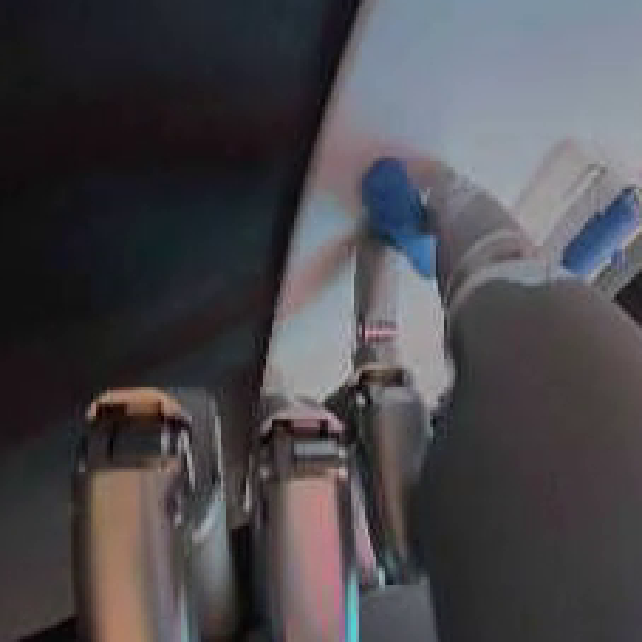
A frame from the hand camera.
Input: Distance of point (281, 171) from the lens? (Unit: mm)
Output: Around 97 millimetres.
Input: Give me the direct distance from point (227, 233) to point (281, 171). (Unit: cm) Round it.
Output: My estimate is 2 centimetres.
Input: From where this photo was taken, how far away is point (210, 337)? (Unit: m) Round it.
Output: Close to 0.13 metres.
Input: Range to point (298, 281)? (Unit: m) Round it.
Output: Somewhere near 0.13 metres.
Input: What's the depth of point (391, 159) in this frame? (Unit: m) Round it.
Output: It's roughly 0.10 metres from the lens.
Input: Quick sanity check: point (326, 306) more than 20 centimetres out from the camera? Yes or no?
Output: No.
